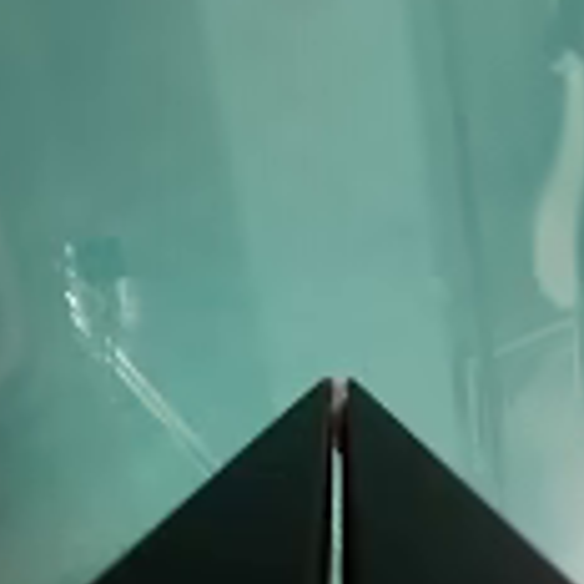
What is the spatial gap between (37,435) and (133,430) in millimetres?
25

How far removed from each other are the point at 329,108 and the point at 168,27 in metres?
0.050

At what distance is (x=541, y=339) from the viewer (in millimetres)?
373

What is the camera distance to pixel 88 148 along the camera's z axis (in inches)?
11.60

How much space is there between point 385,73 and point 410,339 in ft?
0.259

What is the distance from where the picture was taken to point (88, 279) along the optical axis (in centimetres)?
30.3

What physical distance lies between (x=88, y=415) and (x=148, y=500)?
0.033 metres

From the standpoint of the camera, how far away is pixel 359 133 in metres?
0.325

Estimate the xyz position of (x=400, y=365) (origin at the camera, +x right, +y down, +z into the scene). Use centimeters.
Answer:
(3.1, 2.1, 35.3)

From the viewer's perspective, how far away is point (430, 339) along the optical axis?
1.163 ft

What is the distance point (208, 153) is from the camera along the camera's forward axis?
0.309m

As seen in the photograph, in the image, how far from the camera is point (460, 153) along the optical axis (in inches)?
13.32

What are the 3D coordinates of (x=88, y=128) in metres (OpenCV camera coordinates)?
(-0.049, -0.040, 0.293)

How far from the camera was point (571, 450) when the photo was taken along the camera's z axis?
394 mm

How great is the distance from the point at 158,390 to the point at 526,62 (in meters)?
0.137

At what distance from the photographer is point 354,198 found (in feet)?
1.079

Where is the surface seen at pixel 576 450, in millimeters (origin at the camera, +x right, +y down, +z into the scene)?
(93, 52, 395)

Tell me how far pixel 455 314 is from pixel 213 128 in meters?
0.097
